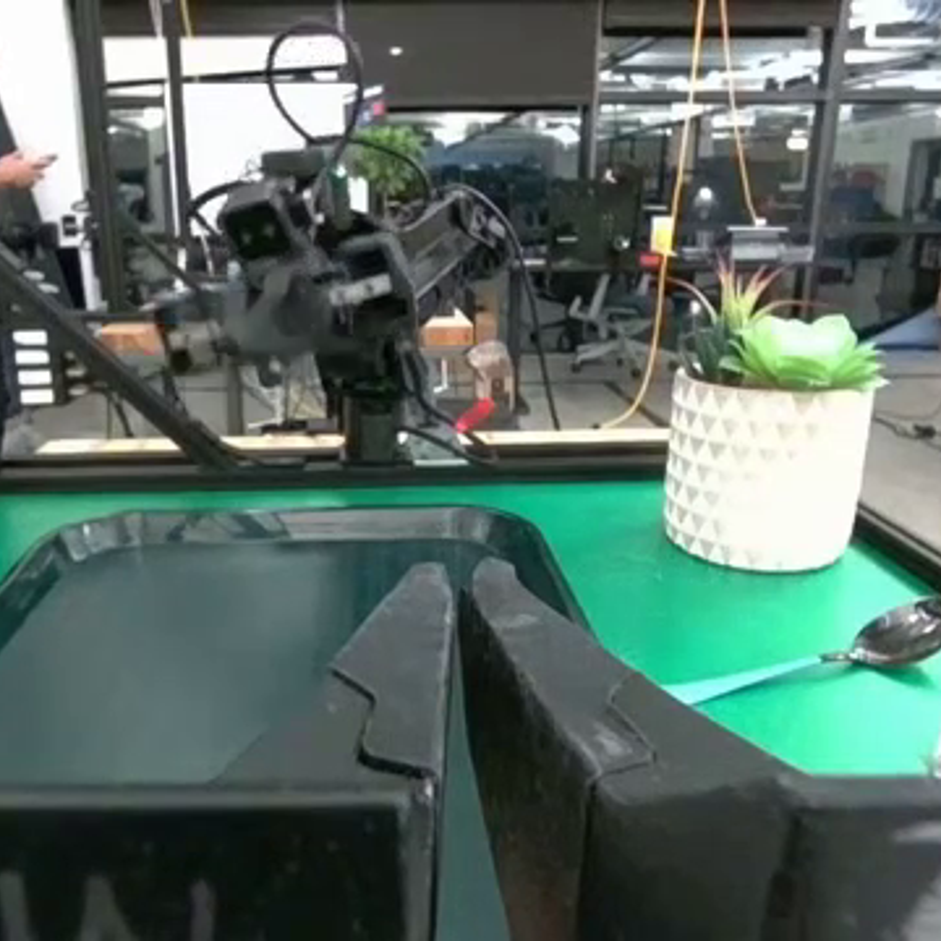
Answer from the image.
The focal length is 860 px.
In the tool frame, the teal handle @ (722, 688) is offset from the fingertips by 171 mm to the right, 218 mm down and 298 mm forward.
